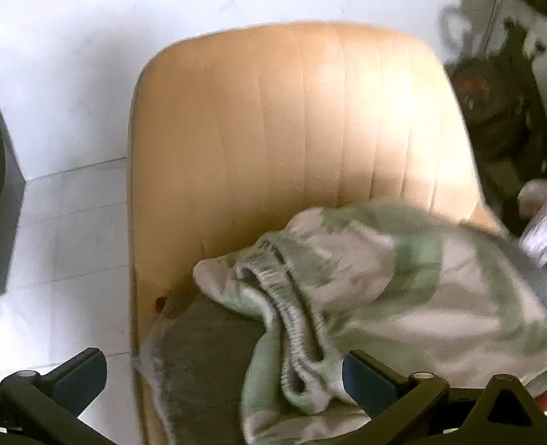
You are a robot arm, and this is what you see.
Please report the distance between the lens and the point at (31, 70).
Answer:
around 1.085 m
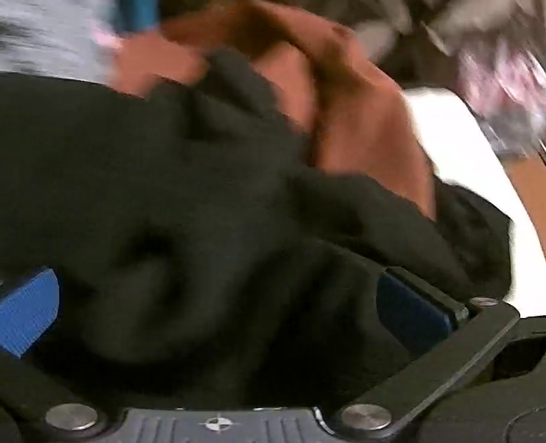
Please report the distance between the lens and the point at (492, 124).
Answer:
around 1.068 m
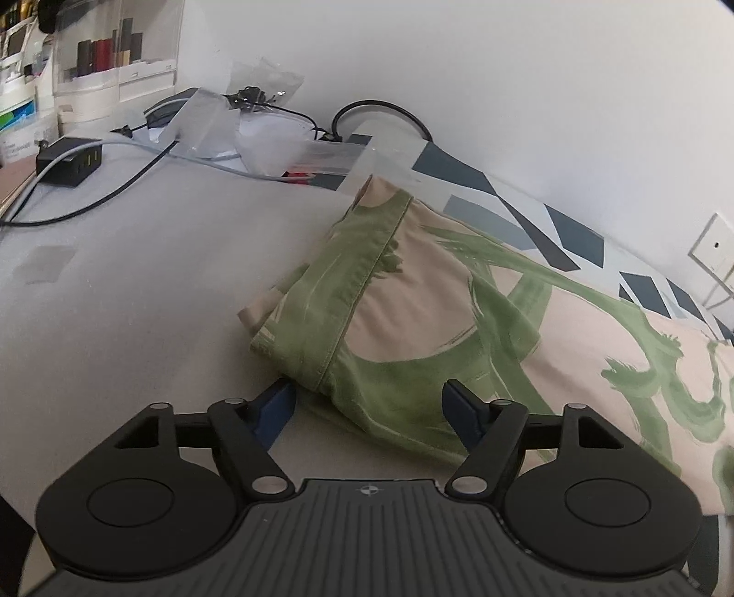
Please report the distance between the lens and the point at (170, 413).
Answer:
around 0.083 m
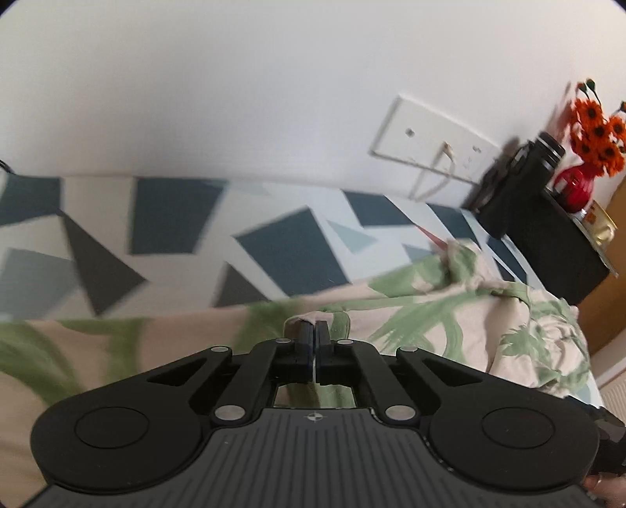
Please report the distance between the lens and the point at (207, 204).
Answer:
around 0.282 m
